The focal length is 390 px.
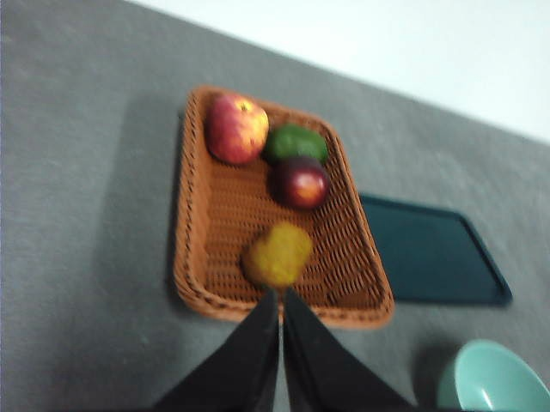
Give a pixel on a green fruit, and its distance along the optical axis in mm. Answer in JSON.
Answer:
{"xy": [294, 142], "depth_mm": 455}

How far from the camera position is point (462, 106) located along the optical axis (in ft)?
2.997

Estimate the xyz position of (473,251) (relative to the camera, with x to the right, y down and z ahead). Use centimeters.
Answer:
(27.8, 6.4, 56.7)

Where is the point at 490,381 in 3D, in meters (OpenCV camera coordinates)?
(0.212, 0.179, 0.399)

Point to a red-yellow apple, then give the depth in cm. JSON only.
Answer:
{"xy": [236, 128], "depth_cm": 41.4}

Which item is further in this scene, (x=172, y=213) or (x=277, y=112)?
(x=277, y=112)

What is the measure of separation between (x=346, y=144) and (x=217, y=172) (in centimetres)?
25.9

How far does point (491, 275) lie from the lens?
54.4cm

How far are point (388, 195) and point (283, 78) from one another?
278 mm

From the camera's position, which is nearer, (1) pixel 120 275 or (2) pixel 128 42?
(1) pixel 120 275

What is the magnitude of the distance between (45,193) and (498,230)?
0.637 meters

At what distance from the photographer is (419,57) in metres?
0.796

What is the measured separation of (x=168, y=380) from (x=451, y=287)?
359 mm

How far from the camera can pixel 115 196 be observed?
379mm

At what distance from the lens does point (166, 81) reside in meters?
0.532

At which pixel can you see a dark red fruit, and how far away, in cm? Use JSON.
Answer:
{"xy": [301, 182], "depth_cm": 41.6}

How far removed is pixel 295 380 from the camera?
9.7 centimetres

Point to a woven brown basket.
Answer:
[199, 258]

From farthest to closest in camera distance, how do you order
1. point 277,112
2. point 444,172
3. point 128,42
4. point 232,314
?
point 444,172
point 128,42
point 277,112
point 232,314

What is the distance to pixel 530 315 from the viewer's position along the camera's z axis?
0.528m

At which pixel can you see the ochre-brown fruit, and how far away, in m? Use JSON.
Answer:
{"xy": [277, 254], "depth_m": 0.341}

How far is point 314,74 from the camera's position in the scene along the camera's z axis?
741 millimetres
